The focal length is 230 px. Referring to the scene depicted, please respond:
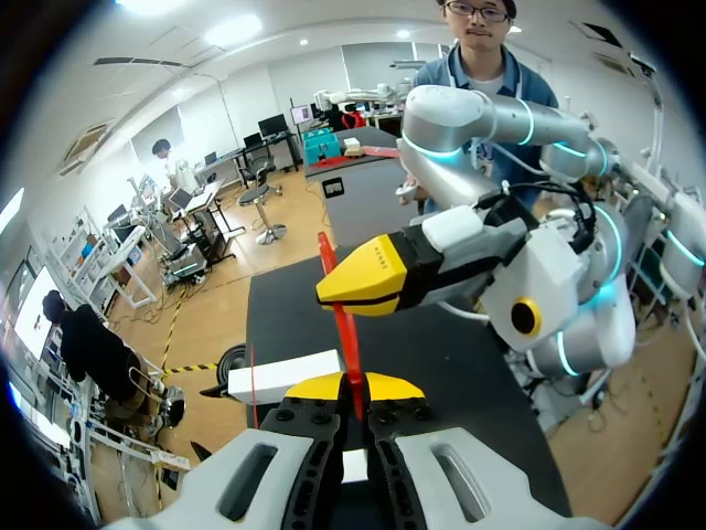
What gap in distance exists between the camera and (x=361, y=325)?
65.1 centimetres

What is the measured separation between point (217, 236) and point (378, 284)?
3149 mm

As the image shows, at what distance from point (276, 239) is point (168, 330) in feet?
5.308

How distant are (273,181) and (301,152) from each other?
0.923 metres

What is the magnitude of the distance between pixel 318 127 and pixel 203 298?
3.815 metres

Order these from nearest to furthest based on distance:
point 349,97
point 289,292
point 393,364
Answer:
point 393,364 → point 289,292 → point 349,97

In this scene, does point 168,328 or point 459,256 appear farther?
point 168,328

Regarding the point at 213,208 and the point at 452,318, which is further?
the point at 213,208

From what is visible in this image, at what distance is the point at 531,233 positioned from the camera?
0.373 feet

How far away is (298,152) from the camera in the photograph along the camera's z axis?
432.7cm

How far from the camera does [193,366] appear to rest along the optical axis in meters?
1.461

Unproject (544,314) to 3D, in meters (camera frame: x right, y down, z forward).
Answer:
(0.114, 0.025, 0.108)

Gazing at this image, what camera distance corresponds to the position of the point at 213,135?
3.736 meters

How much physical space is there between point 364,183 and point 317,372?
1595mm

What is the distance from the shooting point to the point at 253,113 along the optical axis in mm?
3724

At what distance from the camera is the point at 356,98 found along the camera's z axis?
4.892ft

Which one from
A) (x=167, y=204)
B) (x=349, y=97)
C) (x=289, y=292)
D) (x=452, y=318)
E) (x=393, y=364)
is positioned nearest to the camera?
(x=393, y=364)

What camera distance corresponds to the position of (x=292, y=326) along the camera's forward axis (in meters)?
0.683

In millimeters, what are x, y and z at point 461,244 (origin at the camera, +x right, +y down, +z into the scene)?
(54, -15, 114)

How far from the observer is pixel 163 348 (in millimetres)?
1603

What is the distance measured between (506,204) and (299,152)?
5035 mm

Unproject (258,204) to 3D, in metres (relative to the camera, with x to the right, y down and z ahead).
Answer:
(-1.015, -0.694, 2.165)
